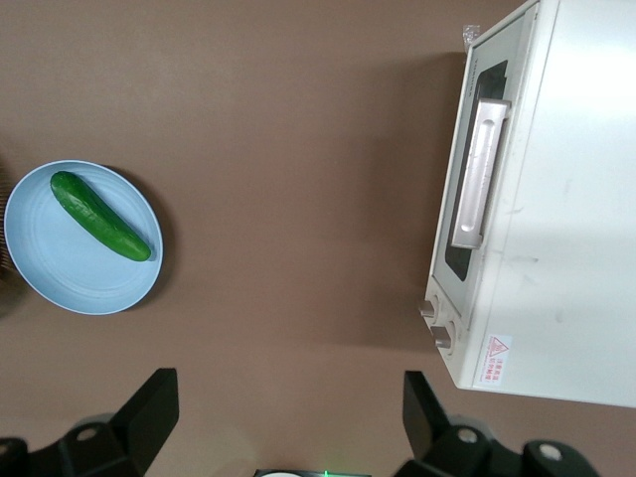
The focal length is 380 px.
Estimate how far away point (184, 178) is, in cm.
54.1
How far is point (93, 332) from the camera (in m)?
0.603
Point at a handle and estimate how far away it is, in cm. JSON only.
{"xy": [491, 111], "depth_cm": 32.8}
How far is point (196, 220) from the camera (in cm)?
55.5
